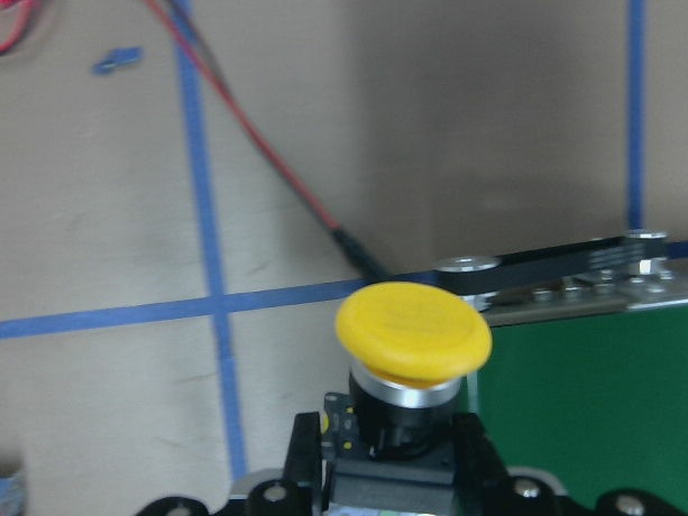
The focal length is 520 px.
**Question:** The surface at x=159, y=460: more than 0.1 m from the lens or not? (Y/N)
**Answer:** Y

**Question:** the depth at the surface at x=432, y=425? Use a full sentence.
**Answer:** Looking through the camera, the surface at x=432, y=425 is about 0.134 m away.

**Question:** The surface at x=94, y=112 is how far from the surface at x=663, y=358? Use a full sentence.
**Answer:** Between the surface at x=663, y=358 and the surface at x=94, y=112, the distance is 0.299 m.

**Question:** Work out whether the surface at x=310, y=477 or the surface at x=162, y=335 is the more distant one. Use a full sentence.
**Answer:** Between the surface at x=162, y=335 and the surface at x=310, y=477, the one that lies farther from the camera is the surface at x=162, y=335.

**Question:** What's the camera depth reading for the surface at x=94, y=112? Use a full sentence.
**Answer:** The distance from the camera to the surface at x=94, y=112 is 0.267 m.

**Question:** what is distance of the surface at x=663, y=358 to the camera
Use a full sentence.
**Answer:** Relative to the camera, the surface at x=663, y=358 sits at a depth of 0.234 m.

